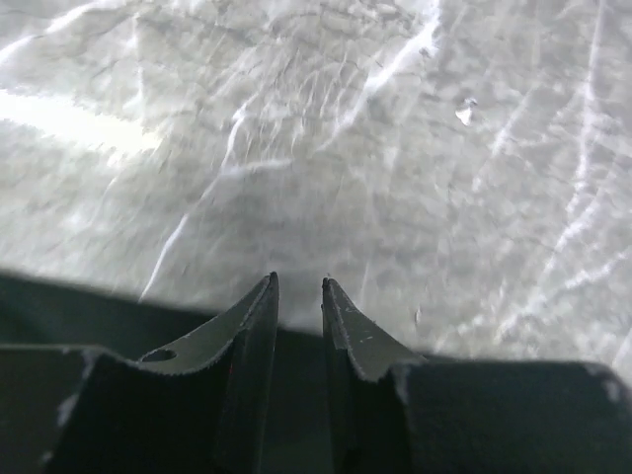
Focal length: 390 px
(1) More than 42 centimeters between the camera and the surface at (427,144)? Write 1 for yes and 0 for no.
Solution: 0
(2) how far away is the surface at (247,20) from the camera in this shot
Solution: Roughly 14.7 centimeters.
(3) What distance is the surface at (137,85) from the camera at?
Solution: Roughly 13.7 centimeters.
(4) Which has the larger depth value, the surface at (237,148) or the surface at (209,411)?
Solution: The surface at (237,148).
(5) How much distance separates the camera from the surface at (624,147)?
Solution: Roughly 23.7 centimeters.
(6) Estimate how far from the lens the surface at (240,340) is.
Solution: Roughly 8.7 centimeters.
(7) I want to know how far the surface at (137,85) is from the surface at (209,411).
Solution: Roughly 12.1 centimeters.
